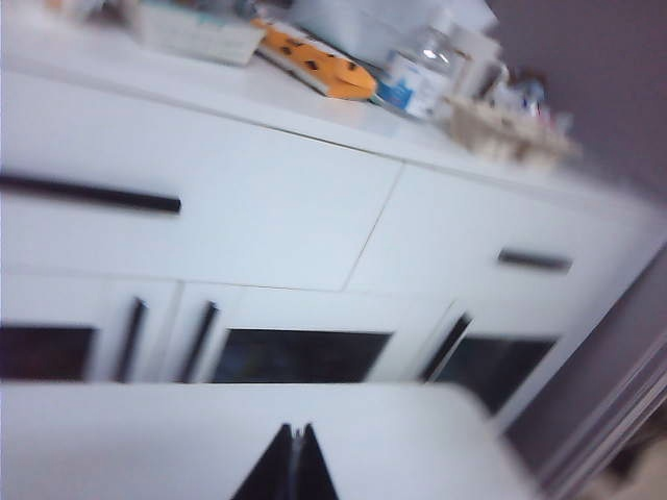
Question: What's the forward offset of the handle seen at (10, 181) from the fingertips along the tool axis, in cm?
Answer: 29.1 cm forward.

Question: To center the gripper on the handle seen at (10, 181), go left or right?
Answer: Left, that's it.

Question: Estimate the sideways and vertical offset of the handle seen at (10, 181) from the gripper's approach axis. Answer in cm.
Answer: It's 25.8 cm left and 5.5 cm down.

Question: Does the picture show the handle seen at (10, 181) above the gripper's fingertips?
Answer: Yes.

